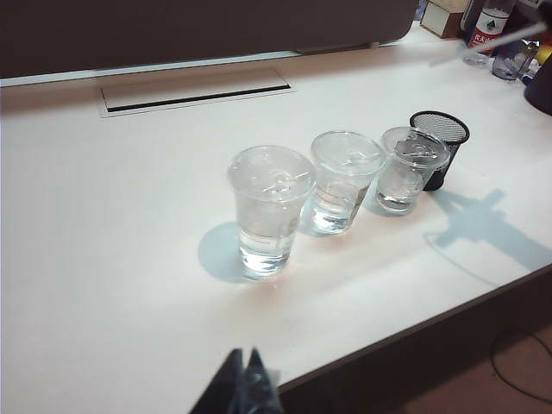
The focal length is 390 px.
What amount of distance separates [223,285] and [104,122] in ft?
1.333

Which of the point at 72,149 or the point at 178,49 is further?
the point at 178,49

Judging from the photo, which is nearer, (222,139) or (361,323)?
(361,323)

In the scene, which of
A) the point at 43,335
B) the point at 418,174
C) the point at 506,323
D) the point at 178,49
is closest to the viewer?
the point at 43,335

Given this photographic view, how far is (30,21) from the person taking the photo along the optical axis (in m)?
0.680

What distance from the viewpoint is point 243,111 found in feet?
2.527

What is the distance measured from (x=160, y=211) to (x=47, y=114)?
325 mm

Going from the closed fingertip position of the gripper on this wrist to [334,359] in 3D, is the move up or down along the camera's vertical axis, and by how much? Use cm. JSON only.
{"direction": "down", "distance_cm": 12.9}

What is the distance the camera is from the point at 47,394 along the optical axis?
377 millimetres

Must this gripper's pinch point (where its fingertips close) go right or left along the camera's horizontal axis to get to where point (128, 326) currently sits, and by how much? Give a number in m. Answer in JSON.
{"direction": "left", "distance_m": 0.162}

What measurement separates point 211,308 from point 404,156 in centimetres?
32.2

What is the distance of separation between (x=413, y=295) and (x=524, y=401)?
104.9cm

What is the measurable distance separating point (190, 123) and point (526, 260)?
0.592 m

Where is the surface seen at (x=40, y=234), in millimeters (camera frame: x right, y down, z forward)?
(-315, 34, 511)

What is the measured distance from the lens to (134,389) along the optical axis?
0.389m

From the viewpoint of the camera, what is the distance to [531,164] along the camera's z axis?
2.451 ft

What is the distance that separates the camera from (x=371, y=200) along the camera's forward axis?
0.625 m

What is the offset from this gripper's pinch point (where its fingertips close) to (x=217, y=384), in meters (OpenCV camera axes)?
(-0.004, -0.001, -0.013)

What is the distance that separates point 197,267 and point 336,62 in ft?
2.272

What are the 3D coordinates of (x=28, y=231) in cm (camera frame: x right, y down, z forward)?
(-33.1, 3.1, 51.1)

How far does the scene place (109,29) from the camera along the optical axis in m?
0.744

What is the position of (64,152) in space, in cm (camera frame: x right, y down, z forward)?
(-35.0, -8.9, 63.0)

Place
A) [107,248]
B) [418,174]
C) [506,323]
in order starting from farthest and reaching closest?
[506,323]
[418,174]
[107,248]

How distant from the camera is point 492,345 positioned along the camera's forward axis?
4.436 feet

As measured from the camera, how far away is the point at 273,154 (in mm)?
433

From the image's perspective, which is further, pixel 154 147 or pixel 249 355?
pixel 154 147

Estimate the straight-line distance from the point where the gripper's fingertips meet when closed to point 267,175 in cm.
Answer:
32.6
